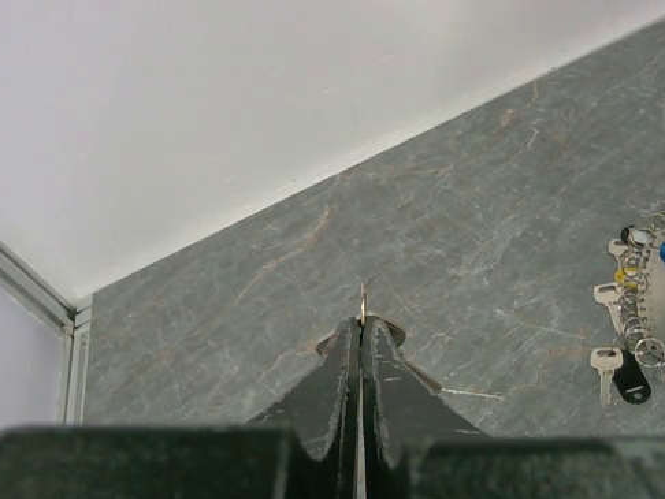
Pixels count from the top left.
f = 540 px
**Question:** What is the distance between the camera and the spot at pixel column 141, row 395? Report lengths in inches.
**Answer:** Approx. 23.0 inches.

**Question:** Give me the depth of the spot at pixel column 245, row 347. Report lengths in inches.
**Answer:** Approx. 22.7 inches.

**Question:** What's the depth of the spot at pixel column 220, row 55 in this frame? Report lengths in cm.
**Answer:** Approx. 64.7 centimeters.

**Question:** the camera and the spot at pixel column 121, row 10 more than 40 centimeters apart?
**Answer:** Yes.

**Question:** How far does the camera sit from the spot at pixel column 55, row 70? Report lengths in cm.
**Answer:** Approx. 61.1 centimeters.

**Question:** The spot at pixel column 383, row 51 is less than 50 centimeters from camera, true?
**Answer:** No.

